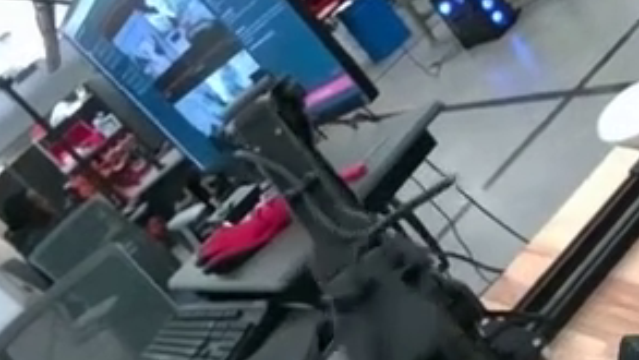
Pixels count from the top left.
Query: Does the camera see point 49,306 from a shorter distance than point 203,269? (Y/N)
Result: N
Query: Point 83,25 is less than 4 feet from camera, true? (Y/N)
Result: N
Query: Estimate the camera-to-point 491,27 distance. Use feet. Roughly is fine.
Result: ~17 feet
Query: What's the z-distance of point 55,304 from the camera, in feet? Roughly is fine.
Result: ~7 feet
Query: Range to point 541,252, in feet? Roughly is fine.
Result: ~3 feet
